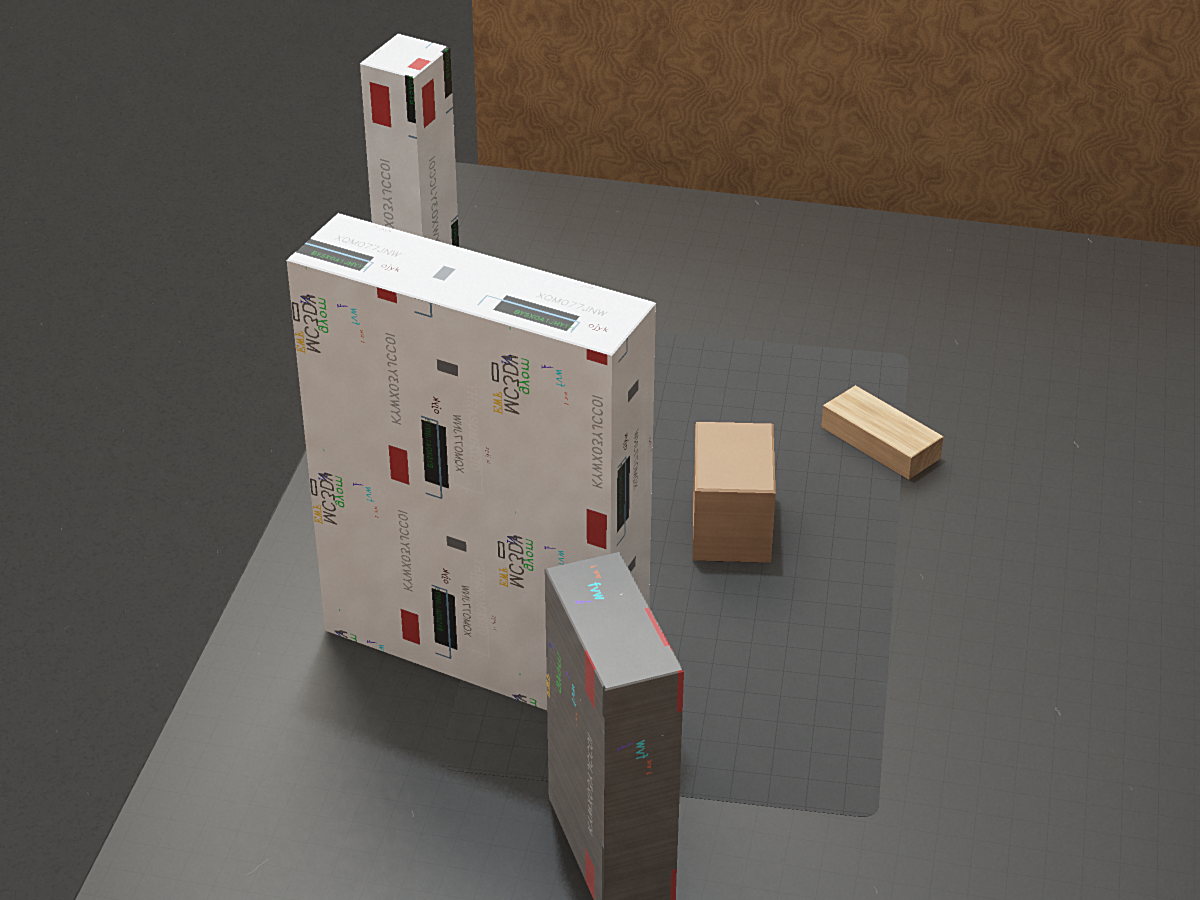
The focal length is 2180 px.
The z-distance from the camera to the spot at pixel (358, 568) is 1.25m.
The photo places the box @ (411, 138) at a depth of 1.44m.
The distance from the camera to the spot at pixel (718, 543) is 1.34m.
